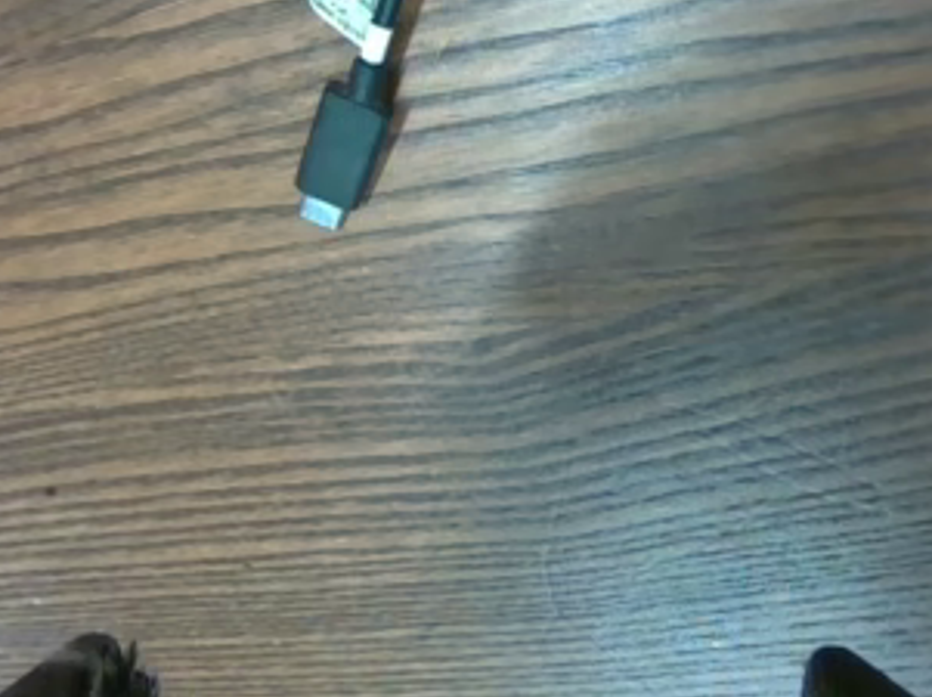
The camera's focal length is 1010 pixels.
Query: Does the plug at x=351, y=119 surpass 0.03 m in width?
Result: No
Query: How far off is the plug at x=351, y=119 from whoever took this picture? Round it.
Result: 0.17 m
